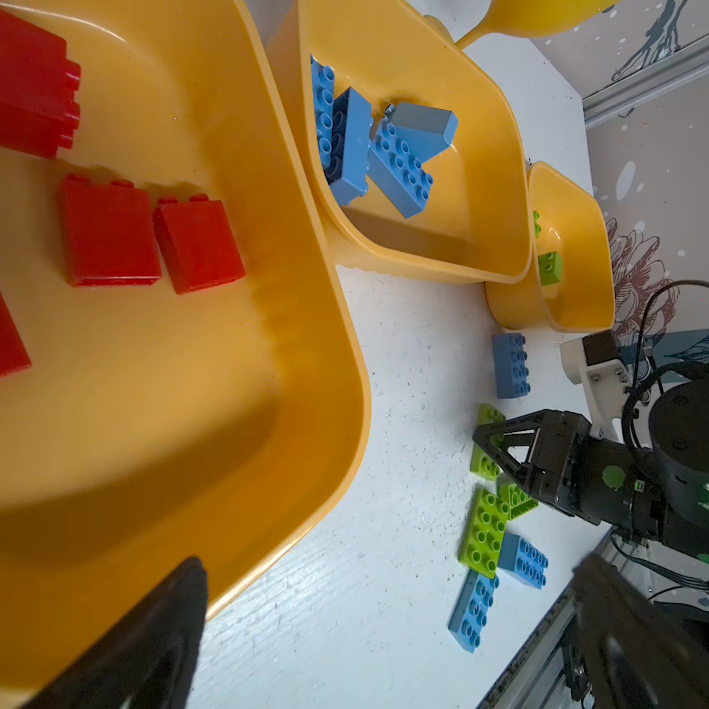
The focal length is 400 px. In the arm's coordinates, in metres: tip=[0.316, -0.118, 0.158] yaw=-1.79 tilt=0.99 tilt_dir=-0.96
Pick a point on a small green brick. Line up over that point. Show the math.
Small green brick: pixel (481, 552)
Spot straight below the gripper: (173, 505)
Gap right in the image ≈ 0.252 m
Gap up in the image ≈ -0.066 m
Image right, in the arm's axes = (cos(yaw), sin(yaw)) = (cos(-1.79), sin(-1.79)) = (-0.217, -0.976)
Image up, in the arm's axes = (-sin(yaw), cos(yaw)) = (0.976, -0.217)
Move = gap right * image right + gap up * image up = 0.252 * (-0.217, -0.976) + (-0.066) * (0.976, -0.217) = (-0.119, -0.232) m
Goal = tip + move = (0.316, -0.118) + (-0.119, -0.232) = (0.197, -0.350) m
Length of the move = sqrt((-0.119)^2 + (-0.232)^2) = 0.261 m
Lined up already (within 0.02 m)? 0.261 >= 0.02, so no
